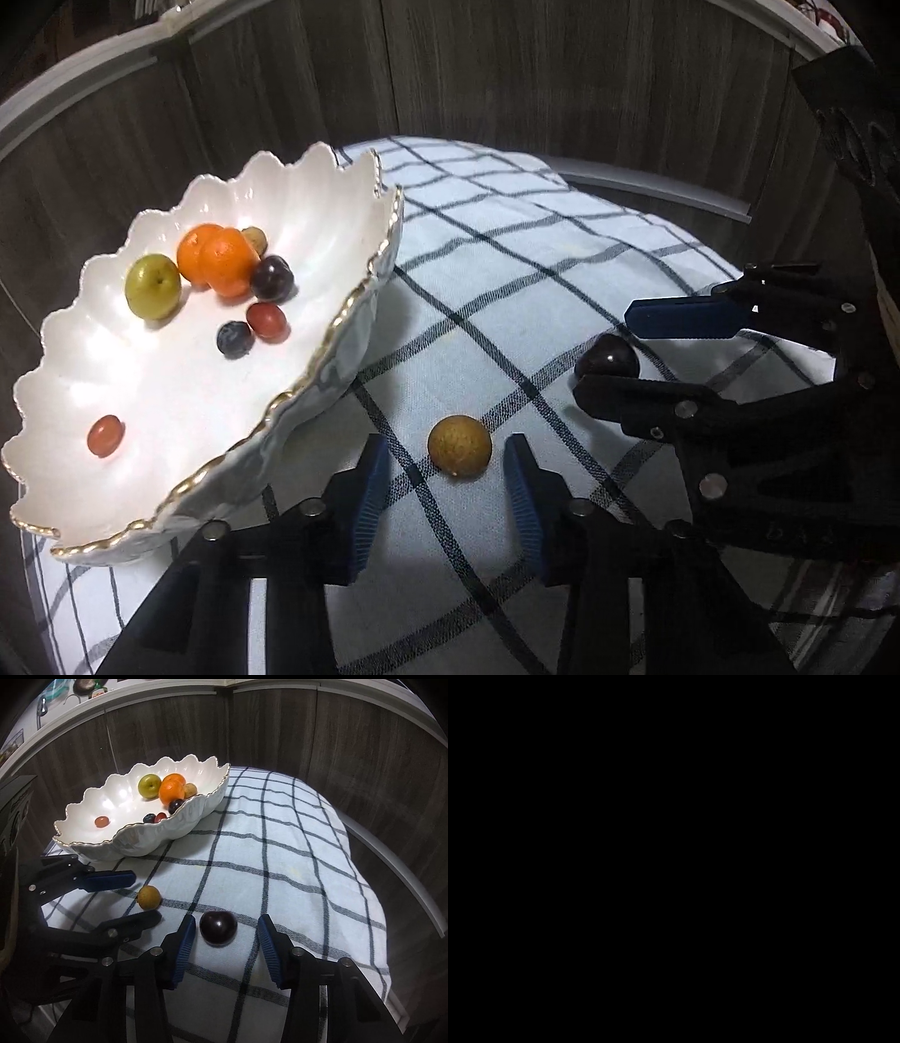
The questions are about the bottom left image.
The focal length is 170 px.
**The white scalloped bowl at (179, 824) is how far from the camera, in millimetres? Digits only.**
158

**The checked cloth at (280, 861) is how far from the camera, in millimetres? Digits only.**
178

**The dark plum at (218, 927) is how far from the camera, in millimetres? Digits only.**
116

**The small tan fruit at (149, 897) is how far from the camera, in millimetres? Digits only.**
139

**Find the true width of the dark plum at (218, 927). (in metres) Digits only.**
0.03

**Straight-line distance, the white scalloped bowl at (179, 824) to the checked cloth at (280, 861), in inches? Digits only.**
4

